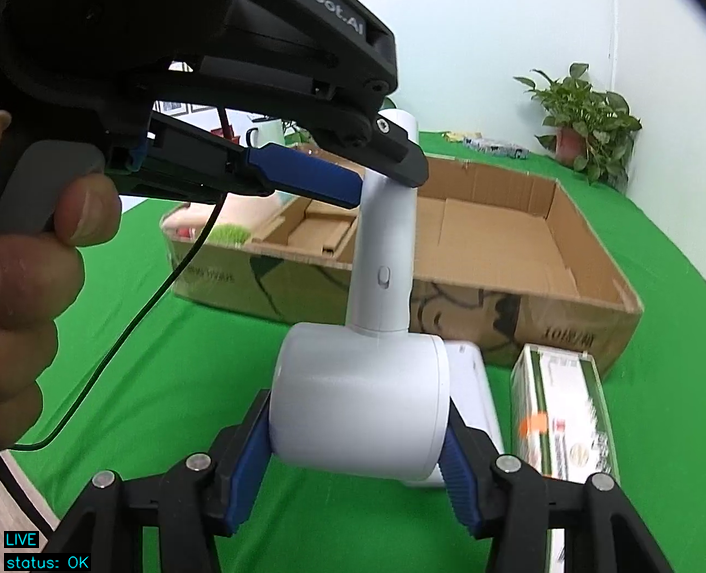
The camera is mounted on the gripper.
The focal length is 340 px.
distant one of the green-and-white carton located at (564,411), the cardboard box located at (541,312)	the cardboard box
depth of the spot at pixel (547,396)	174 millimeters
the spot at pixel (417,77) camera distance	1056 millimeters
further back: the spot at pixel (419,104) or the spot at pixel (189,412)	the spot at pixel (419,104)
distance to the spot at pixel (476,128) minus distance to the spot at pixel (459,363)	887 millimeters
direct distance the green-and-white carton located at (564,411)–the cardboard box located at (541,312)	68 millimeters
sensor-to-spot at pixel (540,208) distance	464 millimeters
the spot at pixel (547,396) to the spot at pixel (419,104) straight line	1209 millimeters
